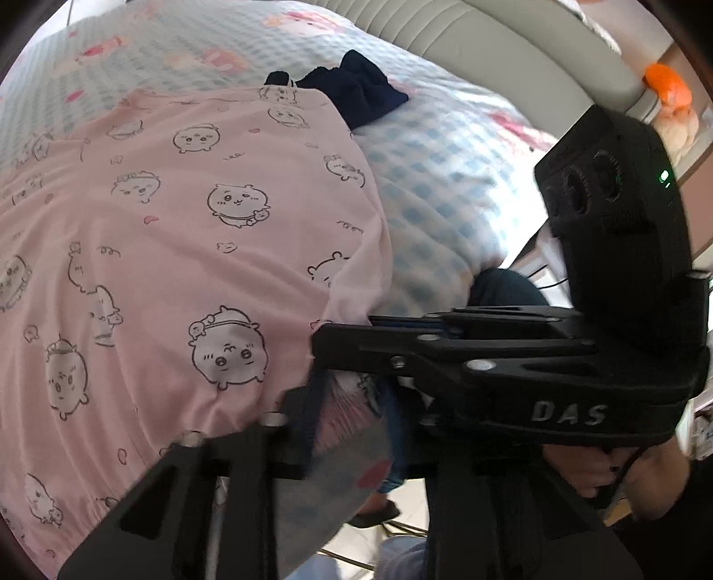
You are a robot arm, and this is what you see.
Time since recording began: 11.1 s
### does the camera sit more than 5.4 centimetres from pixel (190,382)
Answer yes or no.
Yes.

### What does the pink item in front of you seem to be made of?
Soft fabric, perhaps cotton

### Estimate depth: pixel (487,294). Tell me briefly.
The camera is 24.6 centimetres from pixel (487,294).

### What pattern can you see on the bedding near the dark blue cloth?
It has a pale blue and white checked pattern with some pinkish printed pictures.

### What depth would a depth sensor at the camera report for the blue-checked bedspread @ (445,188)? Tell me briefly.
The blue-checked bedspread @ (445,188) sits about 25.6 centimetres away.

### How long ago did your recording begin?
11.1 s

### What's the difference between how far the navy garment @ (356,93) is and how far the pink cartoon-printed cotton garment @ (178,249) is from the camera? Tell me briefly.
My estimate is 14.8 centimetres.

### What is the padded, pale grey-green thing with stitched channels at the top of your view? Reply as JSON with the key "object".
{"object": "headboard"}

